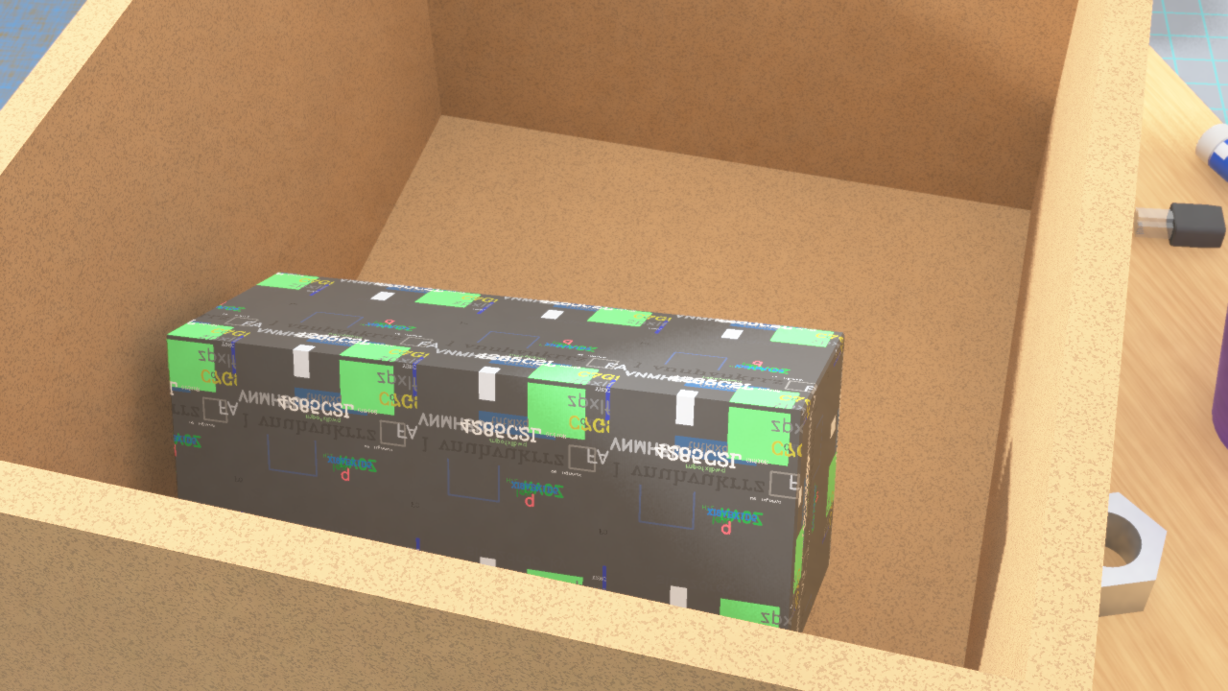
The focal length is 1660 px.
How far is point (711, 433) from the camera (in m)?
0.472
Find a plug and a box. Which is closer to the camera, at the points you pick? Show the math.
Plug: at (1182, 225), depth ≈ 70.8 cm
Box: at (523, 436), depth ≈ 48.9 cm
Compare the depths: 48.9 < 70.8
Answer: box
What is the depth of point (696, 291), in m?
0.701
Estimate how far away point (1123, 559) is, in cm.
60.9
